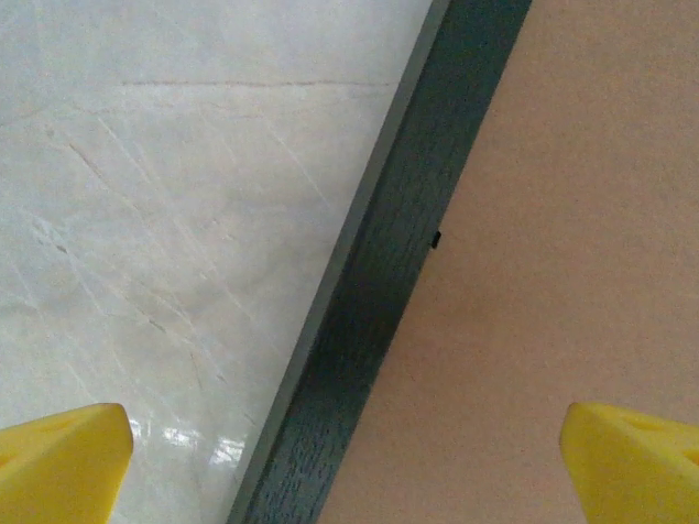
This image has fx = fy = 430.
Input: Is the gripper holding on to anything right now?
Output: No, the two yellow fingers are apart with nothing gripped between them.
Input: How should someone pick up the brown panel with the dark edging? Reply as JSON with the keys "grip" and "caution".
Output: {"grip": "hold it by the dark edging", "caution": "lift it gently and avoid pressing on the flat brown panel"}
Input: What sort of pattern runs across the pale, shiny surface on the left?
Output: Thin marble-like veins and streaks
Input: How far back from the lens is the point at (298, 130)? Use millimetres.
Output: 121 mm
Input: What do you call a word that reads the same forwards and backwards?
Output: A palindrome
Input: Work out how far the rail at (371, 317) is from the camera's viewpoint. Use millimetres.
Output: 117 mm
